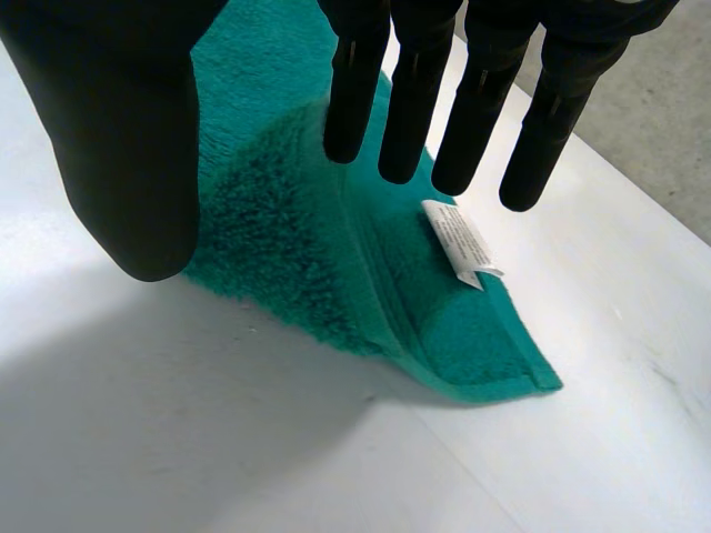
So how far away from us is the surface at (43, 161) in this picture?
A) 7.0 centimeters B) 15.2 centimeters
B
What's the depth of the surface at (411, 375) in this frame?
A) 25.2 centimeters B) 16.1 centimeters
B
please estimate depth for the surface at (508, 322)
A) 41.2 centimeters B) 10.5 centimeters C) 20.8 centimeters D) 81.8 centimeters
C
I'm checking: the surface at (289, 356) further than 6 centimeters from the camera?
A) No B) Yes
B
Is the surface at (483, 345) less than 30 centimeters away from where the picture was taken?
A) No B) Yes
B
